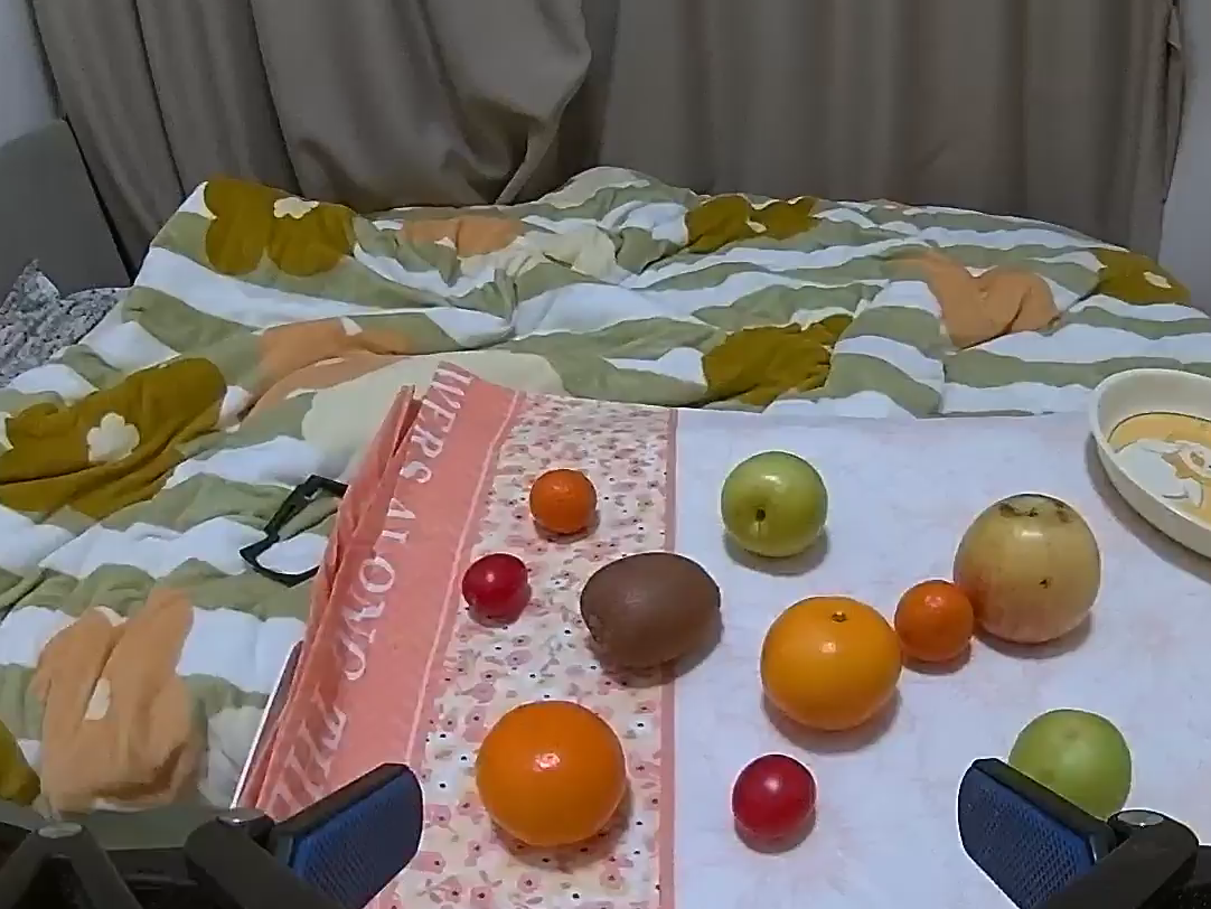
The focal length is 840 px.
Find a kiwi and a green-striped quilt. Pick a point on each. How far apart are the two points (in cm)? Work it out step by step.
Kiwi: at (648, 610), depth ≈ 36.4 cm
Green-striped quilt: at (64, 636), depth ≈ 65.5 cm
Difference in the image plane ≈ 60.1 cm
Depth difference = 65.5 - 36.4 = 29.1 cm
Total distance = √(difference in the image plane² + depth difference²) = √(60.1² + 29.1²) = 66.8 cm
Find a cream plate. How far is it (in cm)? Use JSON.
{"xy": [1208, 464], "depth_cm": 48.5}
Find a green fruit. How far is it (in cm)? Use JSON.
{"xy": [1071, 751], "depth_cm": 28.6}
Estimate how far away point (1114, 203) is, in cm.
141.8
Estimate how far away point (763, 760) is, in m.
0.32
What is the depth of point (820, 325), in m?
1.00
